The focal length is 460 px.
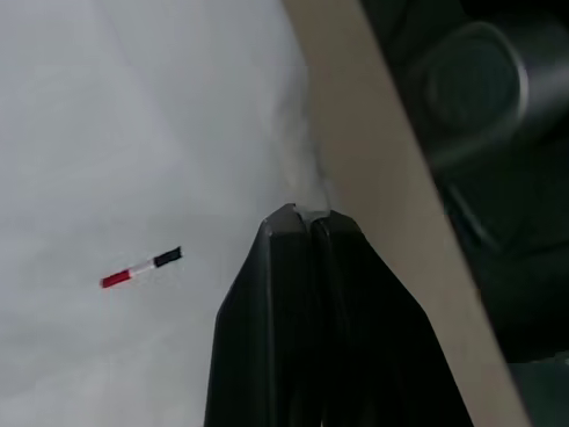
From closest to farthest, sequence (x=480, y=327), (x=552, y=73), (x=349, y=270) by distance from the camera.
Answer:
(x=349, y=270), (x=480, y=327), (x=552, y=73)

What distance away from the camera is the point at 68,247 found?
0.170 meters

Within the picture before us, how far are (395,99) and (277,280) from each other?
12.0cm

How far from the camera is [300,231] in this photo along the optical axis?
0.079 m

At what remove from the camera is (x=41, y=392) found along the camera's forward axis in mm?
165

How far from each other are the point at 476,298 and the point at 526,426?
0.044 m

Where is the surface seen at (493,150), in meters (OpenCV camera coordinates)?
(0.152, -0.046, 0.341)

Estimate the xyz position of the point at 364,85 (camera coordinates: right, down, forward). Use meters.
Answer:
(0.029, -0.047, 0.168)

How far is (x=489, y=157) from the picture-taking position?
0.349 metres

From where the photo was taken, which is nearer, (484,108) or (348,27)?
(348,27)

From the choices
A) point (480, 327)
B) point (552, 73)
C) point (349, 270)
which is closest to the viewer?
point (349, 270)

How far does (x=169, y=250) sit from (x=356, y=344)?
0.115 meters

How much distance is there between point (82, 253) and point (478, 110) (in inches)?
11.14

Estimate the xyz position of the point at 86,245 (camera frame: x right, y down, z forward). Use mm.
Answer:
(-75, 12, 169)

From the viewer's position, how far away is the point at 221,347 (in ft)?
0.210

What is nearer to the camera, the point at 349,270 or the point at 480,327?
the point at 349,270

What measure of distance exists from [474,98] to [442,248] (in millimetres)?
206

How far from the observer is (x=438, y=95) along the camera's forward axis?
346 mm

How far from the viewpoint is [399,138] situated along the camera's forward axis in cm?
16.7

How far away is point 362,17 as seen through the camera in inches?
6.76

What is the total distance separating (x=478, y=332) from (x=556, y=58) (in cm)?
23.2

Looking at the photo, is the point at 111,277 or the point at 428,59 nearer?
the point at 111,277

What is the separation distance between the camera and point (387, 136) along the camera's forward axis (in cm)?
16.6
